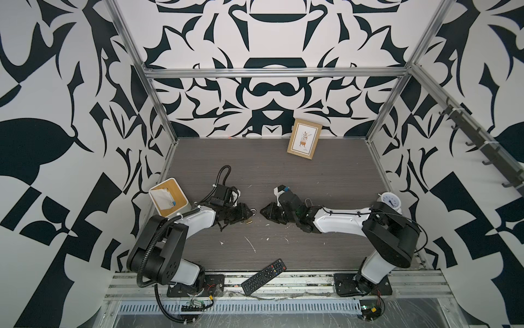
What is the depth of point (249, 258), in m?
0.822
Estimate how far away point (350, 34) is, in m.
0.843
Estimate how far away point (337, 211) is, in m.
0.590
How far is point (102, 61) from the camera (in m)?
0.725
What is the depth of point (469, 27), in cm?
68.5
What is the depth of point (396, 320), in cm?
69.4
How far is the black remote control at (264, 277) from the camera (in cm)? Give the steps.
True span ≈ 18.2 cm
Endpoints: (242, 291), (285, 263)
Span in the image = √((285 - 242)² + (291 - 263)²) = 51 px
Focal length ≈ 210 px
Depth = focal length · true span / span in the image = 210 · 18.2 / 51 = 74.9 cm
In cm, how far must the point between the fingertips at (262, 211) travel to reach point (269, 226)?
8.1
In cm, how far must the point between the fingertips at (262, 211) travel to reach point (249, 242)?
13.3
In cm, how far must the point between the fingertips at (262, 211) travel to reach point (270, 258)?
18.1
